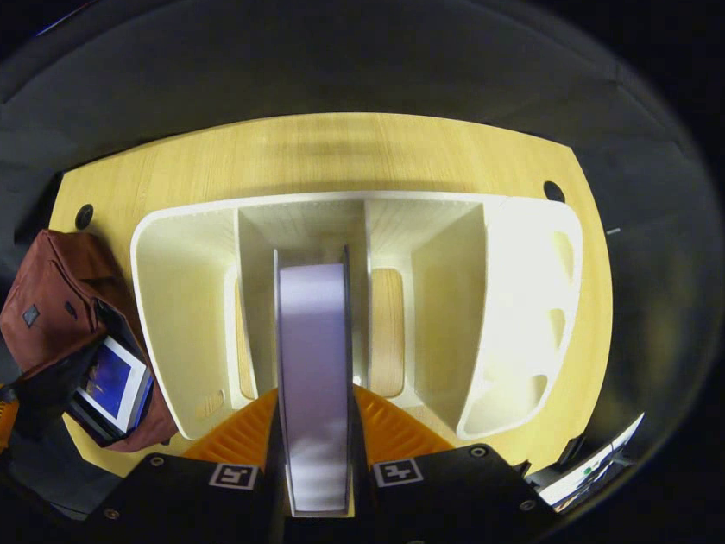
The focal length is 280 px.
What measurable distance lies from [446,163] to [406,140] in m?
0.07

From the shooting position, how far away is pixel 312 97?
0.29m

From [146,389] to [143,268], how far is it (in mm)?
241

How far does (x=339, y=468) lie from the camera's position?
0.11m

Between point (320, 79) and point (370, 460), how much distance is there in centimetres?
36.4

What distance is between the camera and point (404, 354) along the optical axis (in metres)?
0.33

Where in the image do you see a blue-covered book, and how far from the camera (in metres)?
[111, 382], 0.239 metres

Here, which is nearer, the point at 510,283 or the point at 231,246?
the point at 510,283

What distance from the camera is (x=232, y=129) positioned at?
0.36 meters

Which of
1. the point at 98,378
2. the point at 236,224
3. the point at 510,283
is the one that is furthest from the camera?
the point at 98,378

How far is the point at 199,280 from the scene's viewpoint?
0.839 feet

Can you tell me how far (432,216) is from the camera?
201 mm

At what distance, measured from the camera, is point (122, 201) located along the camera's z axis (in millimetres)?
325

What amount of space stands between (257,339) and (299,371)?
7.7 centimetres

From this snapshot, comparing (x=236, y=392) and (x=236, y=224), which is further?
(x=236, y=392)

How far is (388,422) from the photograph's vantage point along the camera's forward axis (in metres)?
0.10

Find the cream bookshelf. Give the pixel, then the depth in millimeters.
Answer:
(185, 307), 226 millimeters

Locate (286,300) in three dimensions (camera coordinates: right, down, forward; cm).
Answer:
(-3.5, 1.5, 12.4)

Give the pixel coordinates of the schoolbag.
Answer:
(50, 293)

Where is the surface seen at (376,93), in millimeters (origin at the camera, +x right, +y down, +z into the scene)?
(32, -258, 288)
